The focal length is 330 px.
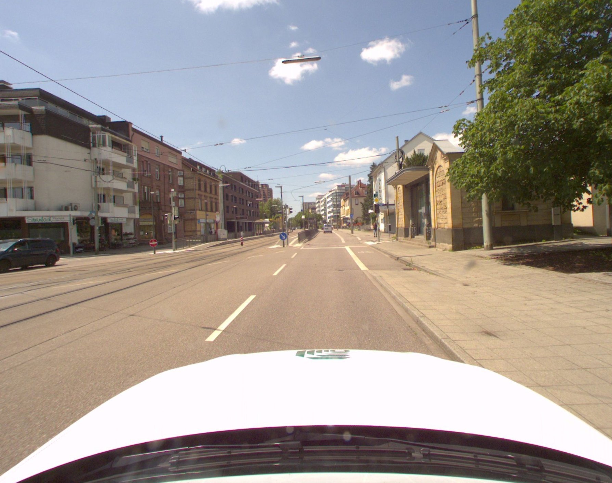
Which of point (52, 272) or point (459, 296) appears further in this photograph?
point (52, 272)

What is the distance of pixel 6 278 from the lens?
14.1m

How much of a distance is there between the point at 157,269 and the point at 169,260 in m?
5.39

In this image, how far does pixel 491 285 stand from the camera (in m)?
7.37

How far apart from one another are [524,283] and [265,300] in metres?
5.72

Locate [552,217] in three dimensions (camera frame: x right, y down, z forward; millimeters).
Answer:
(11269, -1103, 14638)

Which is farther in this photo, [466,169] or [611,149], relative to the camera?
[466,169]

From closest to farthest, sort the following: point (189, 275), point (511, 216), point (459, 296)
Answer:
point (459, 296) → point (189, 275) → point (511, 216)

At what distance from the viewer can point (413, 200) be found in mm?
22412

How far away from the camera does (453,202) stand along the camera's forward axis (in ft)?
48.8

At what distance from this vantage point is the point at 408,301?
623 centimetres

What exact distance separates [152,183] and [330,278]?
139 feet

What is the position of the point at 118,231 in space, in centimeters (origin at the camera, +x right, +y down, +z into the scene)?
(-2124, -118, 3857)

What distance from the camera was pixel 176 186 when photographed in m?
52.3

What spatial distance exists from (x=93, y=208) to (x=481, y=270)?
117 feet

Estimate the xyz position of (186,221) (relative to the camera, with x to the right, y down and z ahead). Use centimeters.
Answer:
(-2152, -362, 6059)

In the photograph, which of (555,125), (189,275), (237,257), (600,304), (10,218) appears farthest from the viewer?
(10,218)

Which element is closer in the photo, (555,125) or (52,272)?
(555,125)

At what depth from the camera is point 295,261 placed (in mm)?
14739

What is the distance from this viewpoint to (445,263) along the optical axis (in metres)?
11.7

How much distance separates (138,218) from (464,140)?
37563 mm

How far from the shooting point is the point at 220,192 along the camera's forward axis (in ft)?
246

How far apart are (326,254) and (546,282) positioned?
40.8 feet
